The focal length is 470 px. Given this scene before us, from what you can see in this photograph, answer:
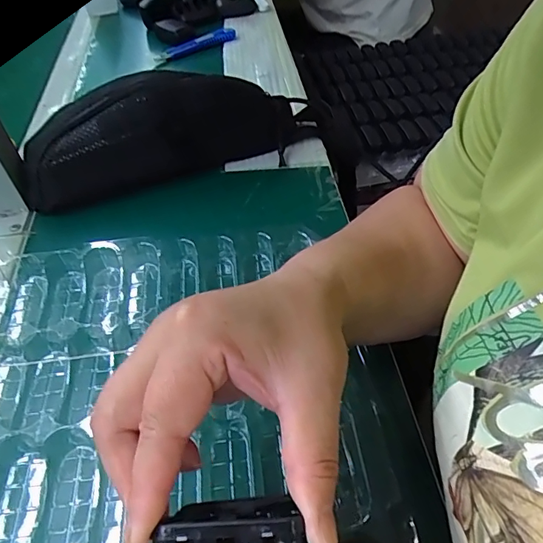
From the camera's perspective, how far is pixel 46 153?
0.431m

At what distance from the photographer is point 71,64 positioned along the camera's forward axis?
2.264 feet

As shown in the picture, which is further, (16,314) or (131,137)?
(131,137)

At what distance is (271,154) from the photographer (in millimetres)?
507

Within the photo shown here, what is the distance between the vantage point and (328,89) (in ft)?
2.769

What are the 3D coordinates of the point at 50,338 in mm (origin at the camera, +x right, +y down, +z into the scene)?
(-166, 50, 355)

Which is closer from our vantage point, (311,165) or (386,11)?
(311,165)

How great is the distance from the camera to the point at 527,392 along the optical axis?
19.7 centimetres

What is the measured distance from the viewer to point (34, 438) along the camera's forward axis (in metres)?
0.308

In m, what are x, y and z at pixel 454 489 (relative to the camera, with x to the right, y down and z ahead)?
(0.086, 0.103, 0.223)

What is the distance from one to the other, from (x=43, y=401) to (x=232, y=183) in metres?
0.269

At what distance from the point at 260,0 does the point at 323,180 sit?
0.471m

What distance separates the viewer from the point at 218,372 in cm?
18.8

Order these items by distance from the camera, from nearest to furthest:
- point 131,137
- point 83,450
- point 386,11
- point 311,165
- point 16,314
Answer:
point 83,450 → point 16,314 → point 131,137 → point 311,165 → point 386,11

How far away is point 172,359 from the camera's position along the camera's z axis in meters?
0.185

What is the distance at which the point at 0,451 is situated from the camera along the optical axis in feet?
0.996

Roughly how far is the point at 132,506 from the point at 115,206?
1.084 ft

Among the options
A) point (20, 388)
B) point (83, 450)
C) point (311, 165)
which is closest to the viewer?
point (83, 450)

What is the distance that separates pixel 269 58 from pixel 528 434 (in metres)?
0.601

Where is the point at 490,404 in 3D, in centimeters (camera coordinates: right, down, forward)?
(9.6, 5.9, 20.8)

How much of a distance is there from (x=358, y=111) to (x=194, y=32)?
28.3cm

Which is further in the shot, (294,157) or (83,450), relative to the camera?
(294,157)

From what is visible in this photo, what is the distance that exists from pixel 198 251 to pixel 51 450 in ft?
0.595
